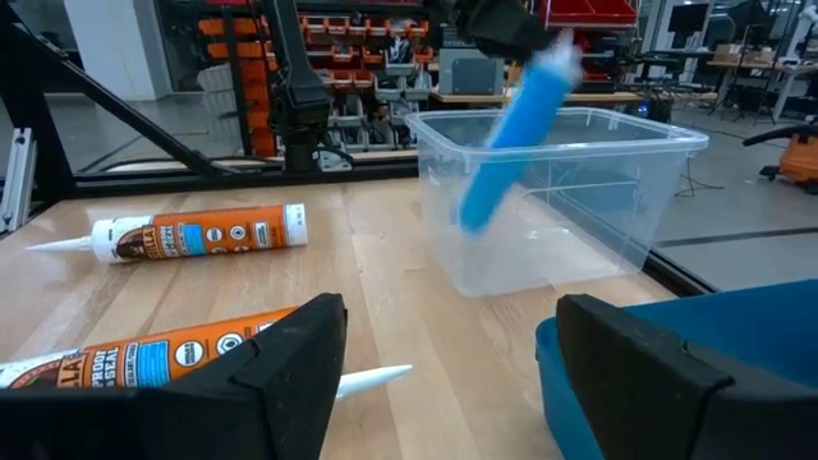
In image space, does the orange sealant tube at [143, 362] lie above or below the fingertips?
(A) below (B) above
(A)
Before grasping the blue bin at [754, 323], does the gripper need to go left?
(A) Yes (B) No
(B)
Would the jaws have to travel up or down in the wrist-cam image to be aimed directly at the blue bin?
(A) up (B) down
(B)
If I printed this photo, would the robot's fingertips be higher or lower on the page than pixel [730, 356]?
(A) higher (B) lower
(A)
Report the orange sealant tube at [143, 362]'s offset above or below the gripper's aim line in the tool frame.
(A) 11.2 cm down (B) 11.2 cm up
(A)
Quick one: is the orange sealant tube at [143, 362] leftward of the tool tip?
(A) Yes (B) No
(A)
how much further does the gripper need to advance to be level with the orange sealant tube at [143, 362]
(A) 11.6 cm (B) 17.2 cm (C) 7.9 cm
(A)
